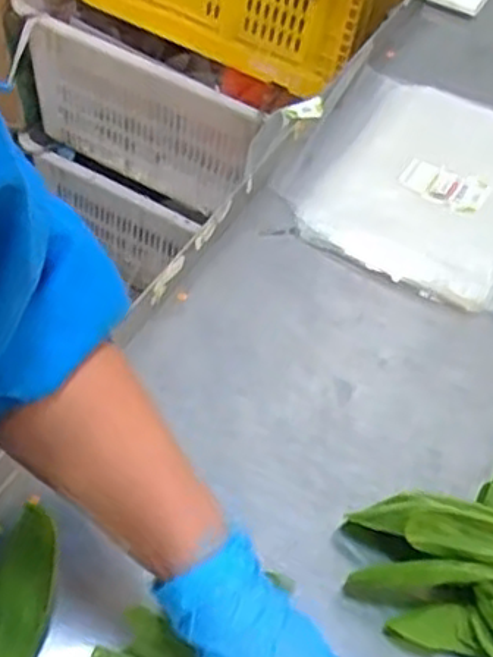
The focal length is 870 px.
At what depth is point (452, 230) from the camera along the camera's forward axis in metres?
0.812

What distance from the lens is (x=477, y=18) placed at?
1.066 meters

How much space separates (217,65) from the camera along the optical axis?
1.440m

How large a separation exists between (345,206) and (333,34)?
0.569 m

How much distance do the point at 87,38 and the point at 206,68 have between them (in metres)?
0.201

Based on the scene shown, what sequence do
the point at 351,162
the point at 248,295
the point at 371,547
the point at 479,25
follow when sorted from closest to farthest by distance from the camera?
the point at 371,547 < the point at 248,295 < the point at 351,162 < the point at 479,25

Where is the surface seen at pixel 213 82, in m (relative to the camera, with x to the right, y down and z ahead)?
(-0.056, -0.407, 1.457)

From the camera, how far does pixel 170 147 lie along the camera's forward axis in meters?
1.512

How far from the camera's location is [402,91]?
0.953 metres

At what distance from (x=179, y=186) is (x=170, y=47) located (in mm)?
235

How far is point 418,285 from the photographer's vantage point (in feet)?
2.541

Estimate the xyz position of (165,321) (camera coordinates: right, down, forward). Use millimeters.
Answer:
(-68, -5, 718)

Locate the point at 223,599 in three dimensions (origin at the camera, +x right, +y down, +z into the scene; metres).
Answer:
(-0.011, 0.124, 0.395)

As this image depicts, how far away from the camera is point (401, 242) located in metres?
0.785

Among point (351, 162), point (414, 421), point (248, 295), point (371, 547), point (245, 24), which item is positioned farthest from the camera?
point (245, 24)

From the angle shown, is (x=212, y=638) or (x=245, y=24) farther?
(x=245, y=24)

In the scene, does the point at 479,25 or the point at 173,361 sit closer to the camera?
the point at 173,361

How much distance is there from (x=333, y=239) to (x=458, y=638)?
0.363m

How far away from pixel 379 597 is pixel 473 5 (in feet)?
2.521

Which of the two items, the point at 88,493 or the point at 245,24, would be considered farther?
the point at 245,24

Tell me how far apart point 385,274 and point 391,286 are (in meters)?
0.012

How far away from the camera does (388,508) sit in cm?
58.2

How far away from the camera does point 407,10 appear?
106.1 cm
